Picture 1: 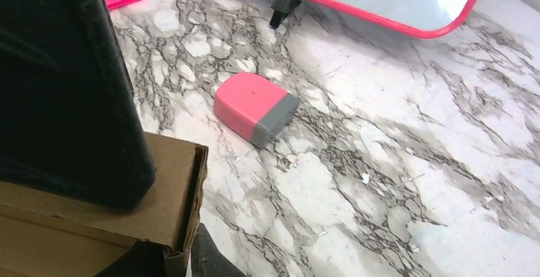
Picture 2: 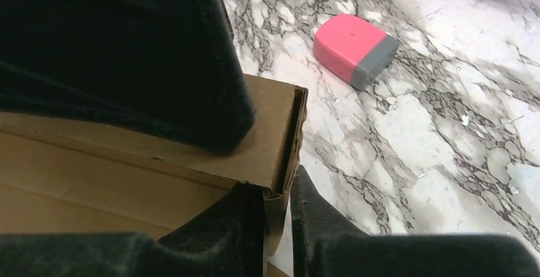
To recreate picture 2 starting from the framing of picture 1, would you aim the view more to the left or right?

left

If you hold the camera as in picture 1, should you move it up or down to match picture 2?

down

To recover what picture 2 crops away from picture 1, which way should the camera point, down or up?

up

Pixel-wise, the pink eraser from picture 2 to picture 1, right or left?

left

